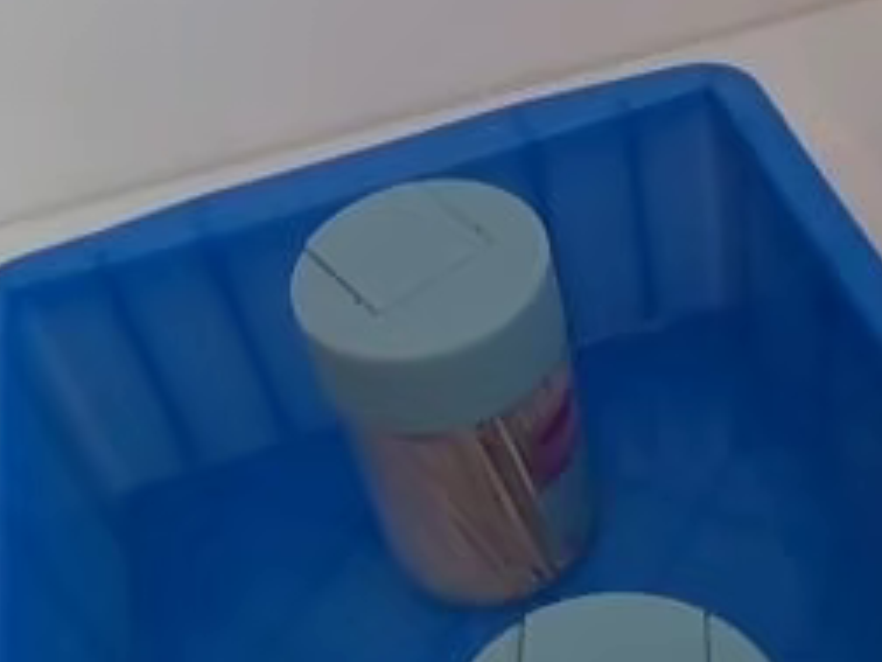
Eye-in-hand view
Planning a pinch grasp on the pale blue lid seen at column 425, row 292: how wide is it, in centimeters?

4.4 cm

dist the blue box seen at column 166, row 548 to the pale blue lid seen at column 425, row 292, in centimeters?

10.7 cm

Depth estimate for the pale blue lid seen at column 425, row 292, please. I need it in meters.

0.243 m

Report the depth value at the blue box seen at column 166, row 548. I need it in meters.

0.306 m

